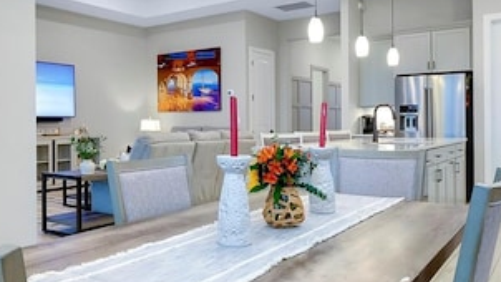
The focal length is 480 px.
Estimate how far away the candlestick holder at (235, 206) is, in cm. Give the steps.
Edges: (234, 155), (233, 246)
Real size ≈ 25.5 cm
Size in pixels = √((234 - 233)² + (246 - 155)²) = 91 px
Distance = focal length × real size / size in pixels = 480 × 25.5 / 91 = 134.5 cm
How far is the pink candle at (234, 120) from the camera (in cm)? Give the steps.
Edges: (233, 93), (234, 157)
Real size ≈ 18.0 cm
Size in pixels = √((234 - 233)² + (157 - 93)²) = 64 px
Distance = focal length × real size / size in pixels = 480 × 18.0 / 64 = 135.0 cm
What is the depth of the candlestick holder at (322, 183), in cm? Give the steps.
Edges: (322, 147), (322, 214)
Real size ≈ 23.9 cm
Size in pixels = 214 - 147 = 67 px
Distance = focal length × real size / size in pixels = 480 × 23.9 / 67 = 171.2 cm
